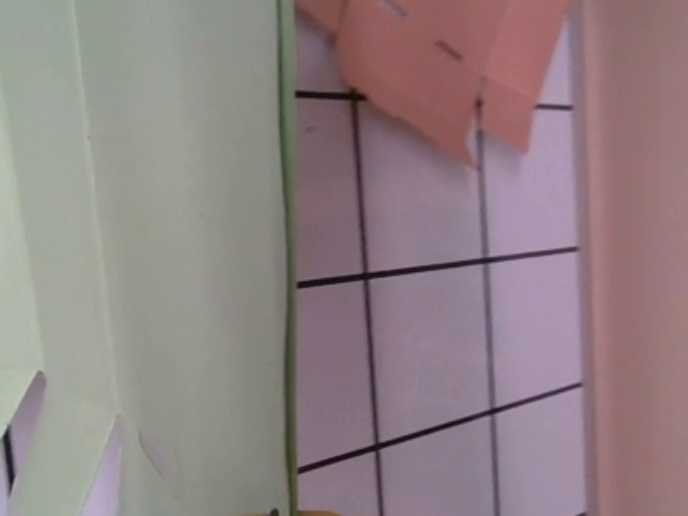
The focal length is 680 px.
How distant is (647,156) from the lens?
19.95 inches

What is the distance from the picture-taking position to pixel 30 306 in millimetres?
235

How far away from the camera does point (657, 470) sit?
51.3 cm

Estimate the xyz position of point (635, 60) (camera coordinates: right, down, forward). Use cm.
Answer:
(20.3, -13.7, 50.8)

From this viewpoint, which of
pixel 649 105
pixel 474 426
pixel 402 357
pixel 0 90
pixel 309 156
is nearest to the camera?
pixel 0 90

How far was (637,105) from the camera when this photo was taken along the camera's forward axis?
1.672 ft

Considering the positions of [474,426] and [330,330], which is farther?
[474,426]

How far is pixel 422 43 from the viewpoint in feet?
1.33

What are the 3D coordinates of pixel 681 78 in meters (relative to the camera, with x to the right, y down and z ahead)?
(0.224, -0.119, 0.486)

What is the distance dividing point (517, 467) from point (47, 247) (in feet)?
1.17

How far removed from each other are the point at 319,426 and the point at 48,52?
23.3cm

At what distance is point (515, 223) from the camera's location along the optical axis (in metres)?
0.47

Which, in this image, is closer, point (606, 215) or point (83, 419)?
point (83, 419)

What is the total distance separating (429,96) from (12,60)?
23.9 centimetres

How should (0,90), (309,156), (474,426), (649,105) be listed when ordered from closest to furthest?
1. (0,90)
2. (309,156)
3. (474,426)
4. (649,105)

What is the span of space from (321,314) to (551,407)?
0.21 m

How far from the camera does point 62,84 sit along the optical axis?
8.91 inches

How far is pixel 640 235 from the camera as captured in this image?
513 millimetres

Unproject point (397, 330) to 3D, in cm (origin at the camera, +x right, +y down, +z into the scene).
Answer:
(3.0, 4.3, 40.2)

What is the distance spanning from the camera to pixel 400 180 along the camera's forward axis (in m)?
0.40

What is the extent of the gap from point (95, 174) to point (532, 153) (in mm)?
329

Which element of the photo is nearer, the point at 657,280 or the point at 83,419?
the point at 83,419

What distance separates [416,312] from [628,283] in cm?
19.9
